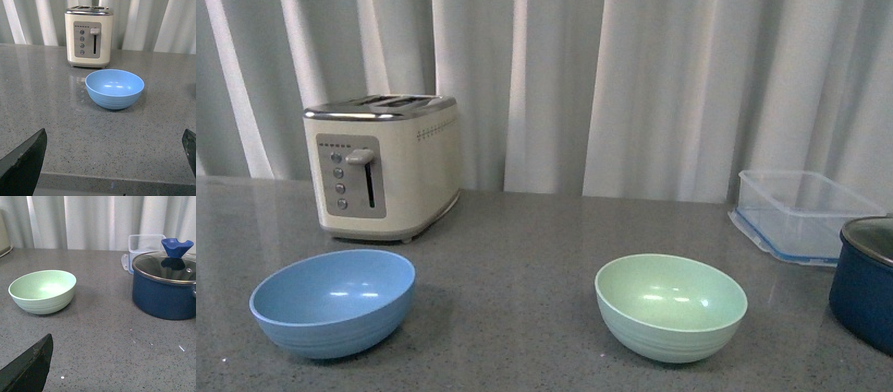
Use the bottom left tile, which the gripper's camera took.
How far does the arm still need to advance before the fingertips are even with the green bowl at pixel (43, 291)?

31.4 cm

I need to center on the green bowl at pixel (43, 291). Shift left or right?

left

